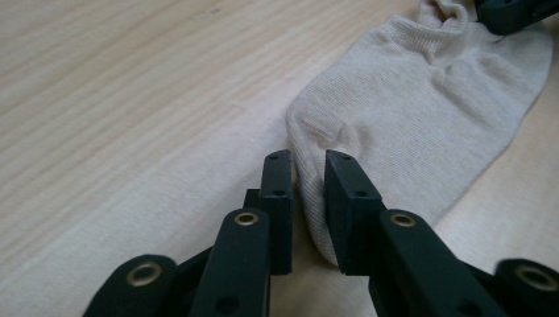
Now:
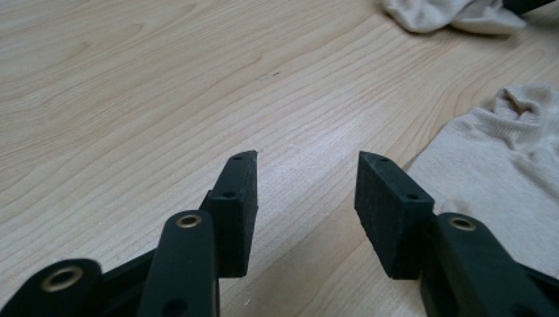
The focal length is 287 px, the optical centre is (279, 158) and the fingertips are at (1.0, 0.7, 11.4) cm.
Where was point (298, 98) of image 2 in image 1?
[244, 41]
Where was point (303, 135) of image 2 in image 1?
[251, 89]
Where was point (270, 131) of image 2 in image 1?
[208, 86]
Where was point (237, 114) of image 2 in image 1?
[165, 66]
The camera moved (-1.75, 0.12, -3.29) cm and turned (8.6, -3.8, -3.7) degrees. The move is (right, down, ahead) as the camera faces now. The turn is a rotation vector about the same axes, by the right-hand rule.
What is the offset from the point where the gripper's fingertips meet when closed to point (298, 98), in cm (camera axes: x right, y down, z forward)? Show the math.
Same point in image 1: (244, 41)
Lens distortion: small
Corrected for the turn = (244, 41) rotated by (-8.6, 3.8, 3.7) degrees = (270, 88)
Shift in x = 270 - 298 = -28 px
Pixels from centre = 270 - 279 = -9 px
Depth = (focal length * move right - pixels from centre * move ahead) / shift = (287 * (-1.75) - (-9) * (-3.29)) / (-28) = (-502.25 - 29.61) / (-28) = -531.86 / (-28) = 19.0 cm
Right of the camera = (x - centre x) * depth / focal length = (298 - 279) * 19.0 / 287 = 1.3 cm
Down from the camera = (y - centre y) * depth / focal length = (98 - 158) * 19.0 / 287 = -4.0 cm
From the fingertips = (right, down, depth) - fingertips = (1.3, -4.0, 19.0) - (1.0, 0.7, 11.4) = (0.3, -4.7, 7.6) cm
Between the fingers? no
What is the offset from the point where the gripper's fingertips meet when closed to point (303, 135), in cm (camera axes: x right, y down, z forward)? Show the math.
Same point in image 1: (251, 89)
Lens distortion: small
Corrected for the turn = (251, 89) rotated by (-8.6, 3.8, 3.7) degrees = (274, 132)
Shift in x = 274 - 303 = -29 px
Pixels from centre = 274 - 279 = -5 px
Depth = (focal length * move right - pixels from centre * move ahead) / shift = (287 * (-1.75) - (-5) * (-3.29)) / (-29) = (-502.25 - 16.45) / (-29) = -518.7 / (-29) = 17.9 cm
Right of the camera = (x - centre x) * depth / focal length = (303 - 279) * 17.9 / 287 = 1.5 cm
Down from the camera = (y - centre y) * depth / focal length = (135 - 158) * 17.9 / 287 = -1.4 cm
From the fingertips = (right, down, depth) - fingertips = (1.5, -1.4, 17.9) - (1.0, 0.7, 11.4) = (0.5, -2.1, 6.5) cm
Between the fingers? no
